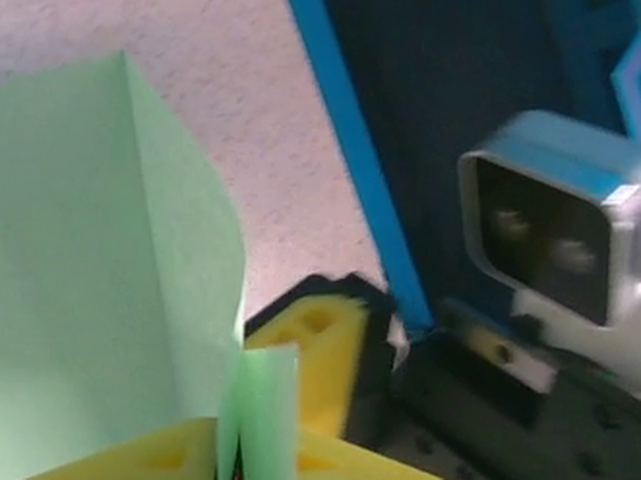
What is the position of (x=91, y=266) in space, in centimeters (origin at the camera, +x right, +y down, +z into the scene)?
(-11.5, 1.3, 37.1)

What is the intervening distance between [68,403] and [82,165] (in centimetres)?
12.1

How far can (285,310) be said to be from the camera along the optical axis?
23.1 cm

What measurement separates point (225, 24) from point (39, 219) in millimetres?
218

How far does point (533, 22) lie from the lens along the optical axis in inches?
24.28

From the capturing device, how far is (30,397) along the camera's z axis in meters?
0.323

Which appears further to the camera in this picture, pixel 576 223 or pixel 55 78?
pixel 55 78

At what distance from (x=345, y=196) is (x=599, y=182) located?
44.6 cm

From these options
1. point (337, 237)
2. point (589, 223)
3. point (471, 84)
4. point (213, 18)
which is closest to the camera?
point (589, 223)

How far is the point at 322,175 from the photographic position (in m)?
0.586

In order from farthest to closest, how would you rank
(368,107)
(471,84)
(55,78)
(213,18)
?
(368,107), (471,84), (213,18), (55,78)

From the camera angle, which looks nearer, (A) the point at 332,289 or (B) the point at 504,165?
(B) the point at 504,165

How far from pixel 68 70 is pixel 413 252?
437 mm

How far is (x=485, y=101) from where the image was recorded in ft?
2.153

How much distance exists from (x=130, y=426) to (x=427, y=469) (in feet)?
0.566

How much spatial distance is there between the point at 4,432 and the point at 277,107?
1.020 feet

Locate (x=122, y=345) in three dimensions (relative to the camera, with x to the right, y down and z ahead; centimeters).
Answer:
(-9.9, 5.3, 37.5)

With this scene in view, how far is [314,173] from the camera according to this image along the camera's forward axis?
1.892 feet

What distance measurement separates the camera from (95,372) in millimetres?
356

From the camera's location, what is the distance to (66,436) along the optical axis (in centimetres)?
33.3

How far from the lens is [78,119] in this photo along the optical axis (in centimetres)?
37.6

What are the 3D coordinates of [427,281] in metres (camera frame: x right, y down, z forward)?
(0.099, 0.038, 0.742)
